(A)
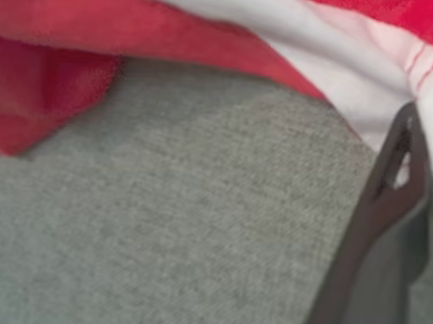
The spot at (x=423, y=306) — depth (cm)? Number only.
9.0
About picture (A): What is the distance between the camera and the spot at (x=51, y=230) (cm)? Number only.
15.8
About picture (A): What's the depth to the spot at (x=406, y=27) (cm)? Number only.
9.5
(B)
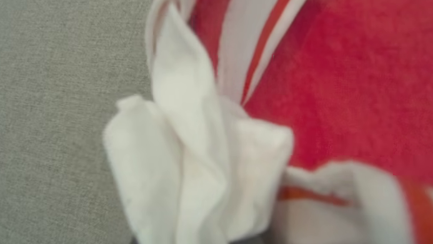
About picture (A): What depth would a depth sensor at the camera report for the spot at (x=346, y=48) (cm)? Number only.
9.7
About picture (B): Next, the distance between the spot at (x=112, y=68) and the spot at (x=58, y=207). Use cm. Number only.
8.3
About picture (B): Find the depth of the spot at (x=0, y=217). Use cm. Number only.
16.7
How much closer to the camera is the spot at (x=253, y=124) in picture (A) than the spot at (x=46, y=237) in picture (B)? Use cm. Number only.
3.5
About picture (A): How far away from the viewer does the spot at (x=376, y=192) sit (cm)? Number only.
7.9
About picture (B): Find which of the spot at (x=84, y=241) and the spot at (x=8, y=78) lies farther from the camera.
spot at (x=8, y=78)
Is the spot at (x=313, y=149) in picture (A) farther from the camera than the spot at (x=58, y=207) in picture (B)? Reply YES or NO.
NO.
